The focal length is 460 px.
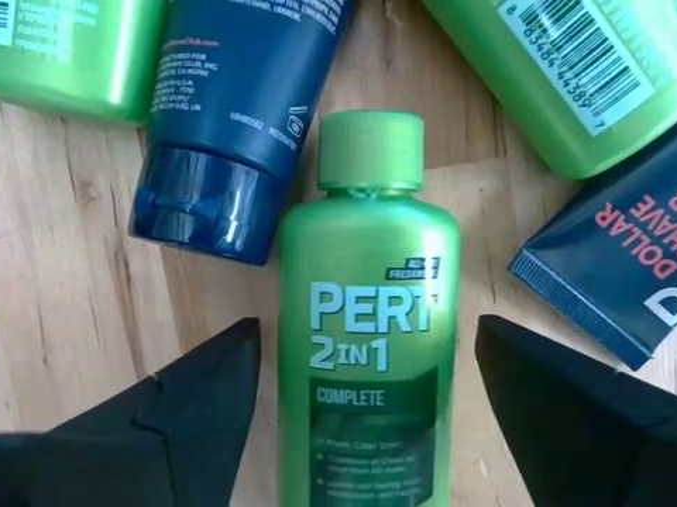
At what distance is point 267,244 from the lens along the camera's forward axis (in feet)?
0.30

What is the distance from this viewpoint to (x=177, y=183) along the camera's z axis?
8.3 centimetres

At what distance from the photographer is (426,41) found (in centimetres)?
10.8

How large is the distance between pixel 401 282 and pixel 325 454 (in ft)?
0.12

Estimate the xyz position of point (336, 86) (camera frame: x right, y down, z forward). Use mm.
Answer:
(-1, -40, 108)

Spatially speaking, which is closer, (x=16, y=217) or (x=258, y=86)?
(x=258, y=86)

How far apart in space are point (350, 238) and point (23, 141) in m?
0.09

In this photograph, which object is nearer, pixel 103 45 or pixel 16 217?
pixel 103 45

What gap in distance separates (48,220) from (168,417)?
0.245ft

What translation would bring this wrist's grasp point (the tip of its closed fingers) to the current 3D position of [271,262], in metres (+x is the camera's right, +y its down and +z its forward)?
(-0.025, -0.016, 0.001)

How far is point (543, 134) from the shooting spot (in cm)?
9.5

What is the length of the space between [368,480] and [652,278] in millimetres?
77

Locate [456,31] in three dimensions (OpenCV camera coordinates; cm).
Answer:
(2.4, -4.6, 9.4)

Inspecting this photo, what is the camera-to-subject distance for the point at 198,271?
0.11 meters

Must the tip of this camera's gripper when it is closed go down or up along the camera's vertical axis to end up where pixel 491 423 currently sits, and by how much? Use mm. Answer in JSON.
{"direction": "down", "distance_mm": 24}

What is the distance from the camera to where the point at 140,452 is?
0.168 ft

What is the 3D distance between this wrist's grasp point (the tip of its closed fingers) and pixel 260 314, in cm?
2.9

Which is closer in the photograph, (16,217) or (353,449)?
(353,449)

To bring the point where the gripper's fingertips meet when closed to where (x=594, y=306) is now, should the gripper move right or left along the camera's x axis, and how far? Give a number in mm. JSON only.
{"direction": "right", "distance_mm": 50}

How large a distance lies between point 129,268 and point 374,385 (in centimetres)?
6.7

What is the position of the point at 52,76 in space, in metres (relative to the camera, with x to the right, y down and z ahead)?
(-0.054, -0.033, 0.084)

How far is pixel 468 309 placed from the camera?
11.3 cm

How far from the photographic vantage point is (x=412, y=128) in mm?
88

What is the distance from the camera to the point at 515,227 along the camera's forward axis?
0.11 meters
